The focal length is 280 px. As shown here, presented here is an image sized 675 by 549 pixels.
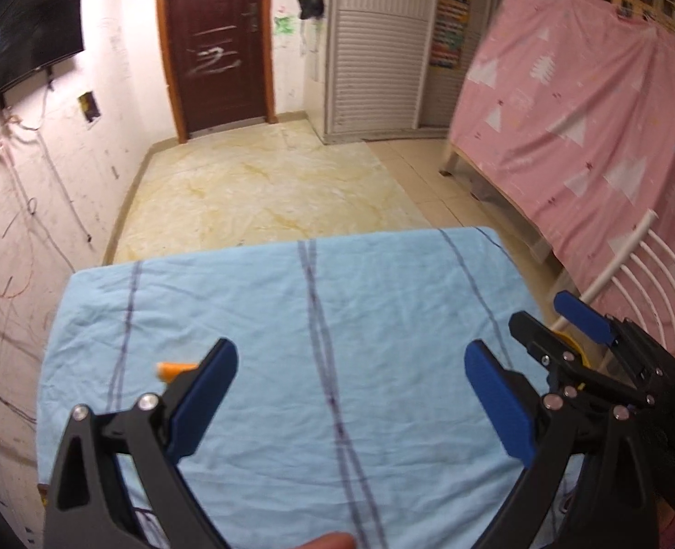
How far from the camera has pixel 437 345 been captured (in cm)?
23.6

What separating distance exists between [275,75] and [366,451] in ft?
8.378

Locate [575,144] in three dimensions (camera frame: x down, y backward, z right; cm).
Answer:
(-58.5, -83.0, 106.5)

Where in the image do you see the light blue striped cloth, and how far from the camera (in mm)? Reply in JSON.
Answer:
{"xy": [346, 327], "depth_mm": 246}

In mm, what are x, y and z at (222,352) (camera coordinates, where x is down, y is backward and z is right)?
(30, -99, -44)

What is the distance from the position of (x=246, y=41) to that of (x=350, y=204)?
1678mm

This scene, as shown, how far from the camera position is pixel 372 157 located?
1867mm

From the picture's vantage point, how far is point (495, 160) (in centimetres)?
128.3

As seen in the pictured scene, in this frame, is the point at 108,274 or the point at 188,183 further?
the point at 188,183

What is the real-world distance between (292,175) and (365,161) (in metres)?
0.513

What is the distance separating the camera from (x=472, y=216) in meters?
1.518

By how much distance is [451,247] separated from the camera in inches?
12.09

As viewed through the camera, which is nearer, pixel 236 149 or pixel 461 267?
pixel 461 267

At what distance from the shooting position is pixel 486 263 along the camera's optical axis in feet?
0.964

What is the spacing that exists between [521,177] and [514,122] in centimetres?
29.5

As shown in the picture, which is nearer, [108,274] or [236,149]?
[108,274]

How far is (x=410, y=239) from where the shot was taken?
0.312 meters

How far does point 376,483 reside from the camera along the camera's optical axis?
164 millimetres
